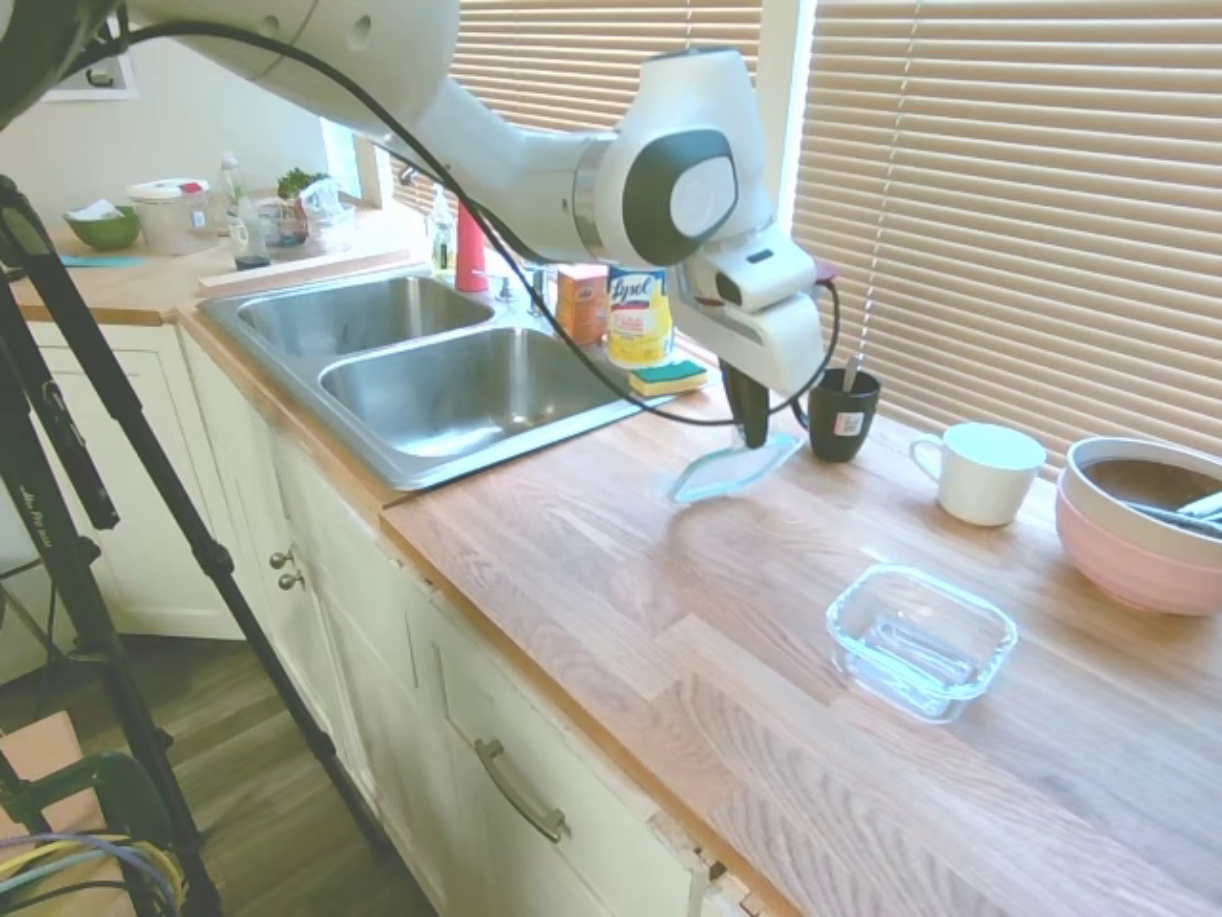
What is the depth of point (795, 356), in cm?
57.7
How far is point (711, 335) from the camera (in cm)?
67.9
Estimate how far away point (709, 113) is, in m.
0.516
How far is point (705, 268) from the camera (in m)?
0.586
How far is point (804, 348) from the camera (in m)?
0.578
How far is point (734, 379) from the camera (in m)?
0.693
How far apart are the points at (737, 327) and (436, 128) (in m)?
0.284
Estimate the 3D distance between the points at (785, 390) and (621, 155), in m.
0.221
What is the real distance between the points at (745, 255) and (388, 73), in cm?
31.5
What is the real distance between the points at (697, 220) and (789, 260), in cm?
10.1
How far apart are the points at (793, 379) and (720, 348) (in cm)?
10.5
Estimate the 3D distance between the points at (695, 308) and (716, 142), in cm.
19.5
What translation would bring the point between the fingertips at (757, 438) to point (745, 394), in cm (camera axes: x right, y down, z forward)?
-2.0, -3.9, -4.7
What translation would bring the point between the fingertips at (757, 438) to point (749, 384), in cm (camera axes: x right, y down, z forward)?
-1.9, -4.6, -6.1
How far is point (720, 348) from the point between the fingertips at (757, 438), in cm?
10.8
